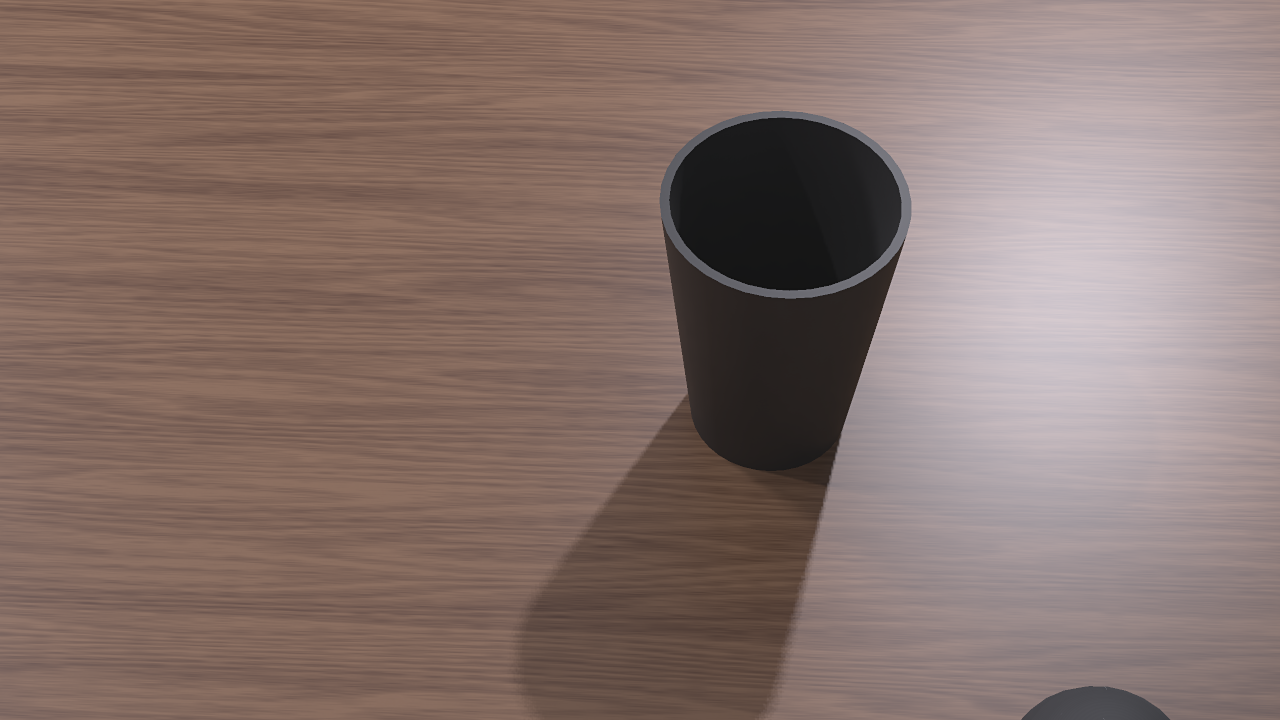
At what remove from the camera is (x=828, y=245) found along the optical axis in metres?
0.675

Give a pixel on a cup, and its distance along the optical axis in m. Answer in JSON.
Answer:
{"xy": [787, 236], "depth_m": 0.680}

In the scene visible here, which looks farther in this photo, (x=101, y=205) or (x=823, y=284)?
(x=101, y=205)

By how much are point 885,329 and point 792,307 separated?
13.2cm

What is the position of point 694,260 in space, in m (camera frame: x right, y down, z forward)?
(0.016, -0.030, 0.607)

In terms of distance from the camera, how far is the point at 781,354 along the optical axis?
62.5 centimetres

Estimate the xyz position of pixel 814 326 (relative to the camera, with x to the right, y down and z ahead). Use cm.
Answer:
(5.3, -1.0, 61.3)

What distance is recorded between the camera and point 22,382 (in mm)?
713

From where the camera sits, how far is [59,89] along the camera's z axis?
0.801 metres

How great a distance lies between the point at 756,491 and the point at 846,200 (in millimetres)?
104

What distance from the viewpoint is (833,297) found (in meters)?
0.602

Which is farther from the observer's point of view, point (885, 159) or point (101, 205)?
point (101, 205)

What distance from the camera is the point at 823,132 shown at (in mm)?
644

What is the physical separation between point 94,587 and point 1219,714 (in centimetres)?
36.1

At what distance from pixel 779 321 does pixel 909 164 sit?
189 mm

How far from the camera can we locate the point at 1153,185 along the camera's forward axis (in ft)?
2.525

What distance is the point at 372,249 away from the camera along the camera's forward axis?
75.0 centimetres

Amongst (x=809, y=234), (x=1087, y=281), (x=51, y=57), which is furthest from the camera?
(x=51, y=57)
